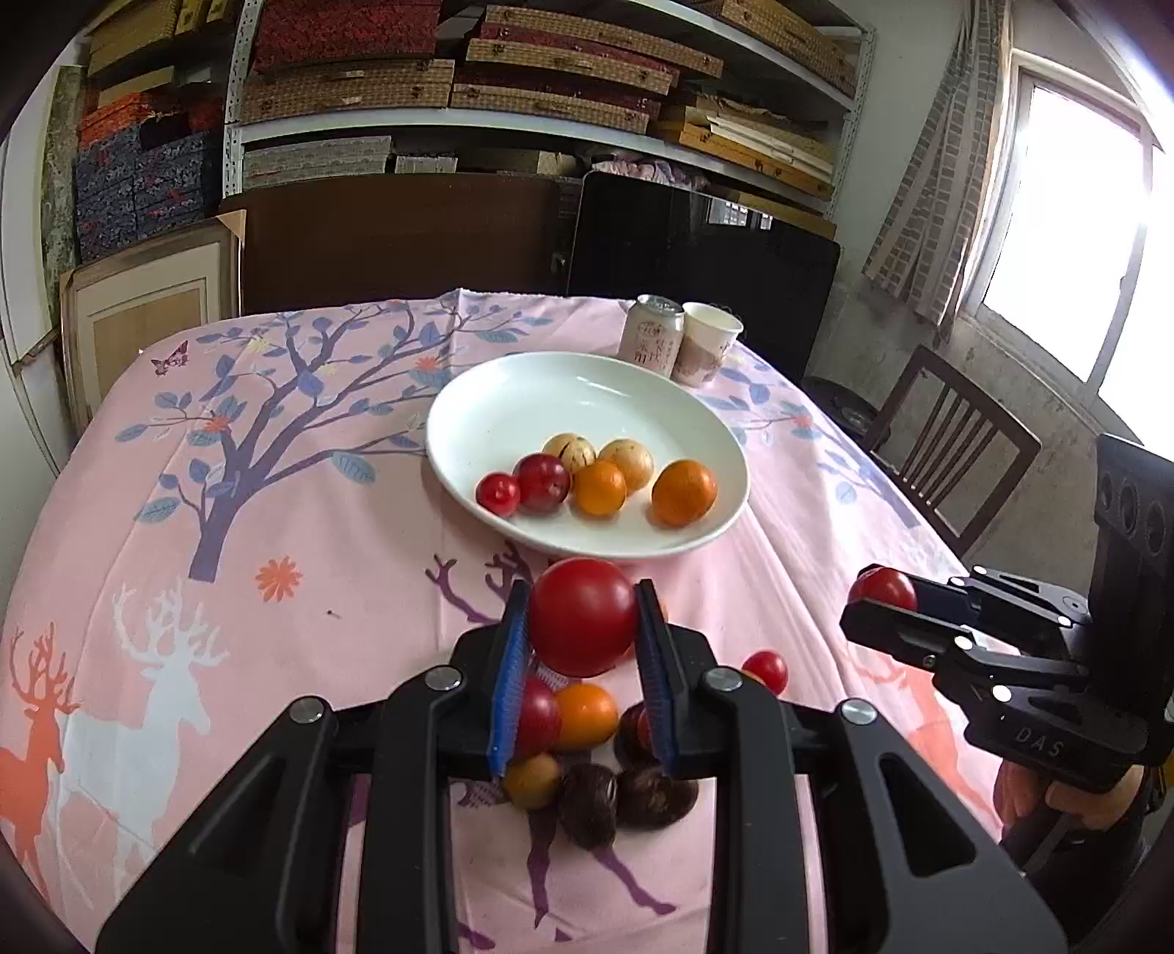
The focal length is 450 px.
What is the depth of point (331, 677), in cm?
19.8
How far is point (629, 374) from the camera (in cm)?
44.2
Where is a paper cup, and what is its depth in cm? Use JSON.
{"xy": [709, 343], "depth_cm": 46.6}
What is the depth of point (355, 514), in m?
0.281
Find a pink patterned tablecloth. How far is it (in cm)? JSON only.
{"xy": [221, 514], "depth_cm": 25.0}
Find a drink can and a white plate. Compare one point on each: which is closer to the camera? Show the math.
Drink can: at (651, 334), depth ≈ 44.8 cm
White plate: at (514, 411), depth ≈ 39.5 cm
Depths: 39.5 < 44.8
Answer: white plate
